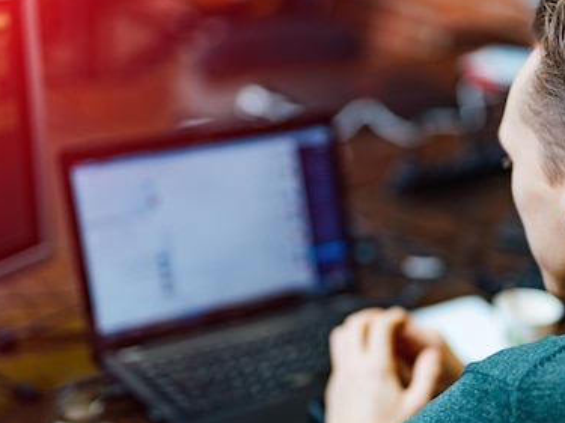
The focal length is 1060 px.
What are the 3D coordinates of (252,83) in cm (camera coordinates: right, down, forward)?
(-7, -29, 243)

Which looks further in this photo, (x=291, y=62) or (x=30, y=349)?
(x=291, y=62)

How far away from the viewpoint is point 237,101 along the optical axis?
2297 millimetres

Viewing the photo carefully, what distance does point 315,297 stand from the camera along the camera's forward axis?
1.52m

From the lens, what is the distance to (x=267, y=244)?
4.88ft

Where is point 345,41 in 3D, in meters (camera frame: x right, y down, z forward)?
(0.22, -0.60, 3.77)

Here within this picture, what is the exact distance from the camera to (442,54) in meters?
2.89

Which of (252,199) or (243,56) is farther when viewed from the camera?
(243,56)

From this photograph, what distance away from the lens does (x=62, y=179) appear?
1.32 meters

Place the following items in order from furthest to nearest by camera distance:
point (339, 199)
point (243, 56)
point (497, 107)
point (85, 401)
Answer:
point (243, 56), point (497, 107), point (339, 199), point (85, 401)

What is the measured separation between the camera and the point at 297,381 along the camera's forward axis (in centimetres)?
133

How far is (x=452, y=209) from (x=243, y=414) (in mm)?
819

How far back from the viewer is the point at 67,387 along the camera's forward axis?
1312mm

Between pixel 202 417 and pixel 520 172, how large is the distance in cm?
49

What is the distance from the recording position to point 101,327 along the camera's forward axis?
136cm

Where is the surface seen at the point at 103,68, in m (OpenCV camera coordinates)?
(-0.67, -0.53, 4.01)

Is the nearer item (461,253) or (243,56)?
(461,253)

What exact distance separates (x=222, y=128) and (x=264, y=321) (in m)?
0.27

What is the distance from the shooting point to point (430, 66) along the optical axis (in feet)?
8.80

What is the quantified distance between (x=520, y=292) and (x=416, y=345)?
0.37m

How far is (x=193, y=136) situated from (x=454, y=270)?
1.68ft

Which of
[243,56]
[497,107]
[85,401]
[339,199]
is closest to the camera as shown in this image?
[85,401]

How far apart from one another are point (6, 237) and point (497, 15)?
296cm
